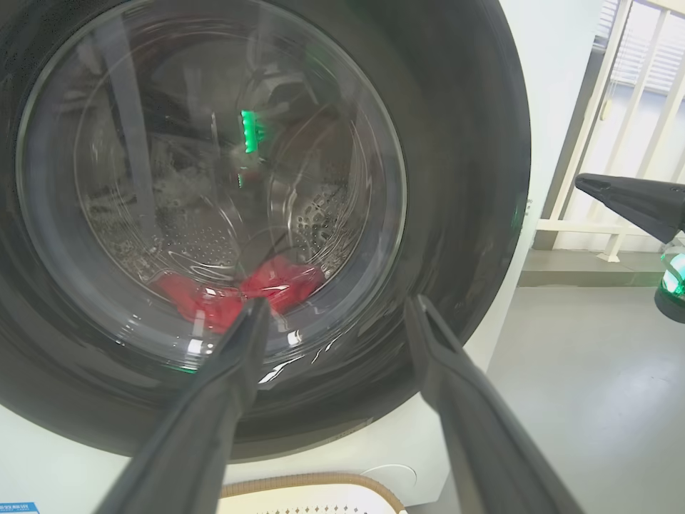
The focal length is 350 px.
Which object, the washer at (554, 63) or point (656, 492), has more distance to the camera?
Point (656, 492), by depth.
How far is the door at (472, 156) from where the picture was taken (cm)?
25.9 centimeters.
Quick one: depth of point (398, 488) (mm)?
Maybe 457 millimeters.
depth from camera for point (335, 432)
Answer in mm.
336 millimeters from the camera.
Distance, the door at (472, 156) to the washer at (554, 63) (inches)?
Straight line: 4.4 inches.
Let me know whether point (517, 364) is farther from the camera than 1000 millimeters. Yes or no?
no
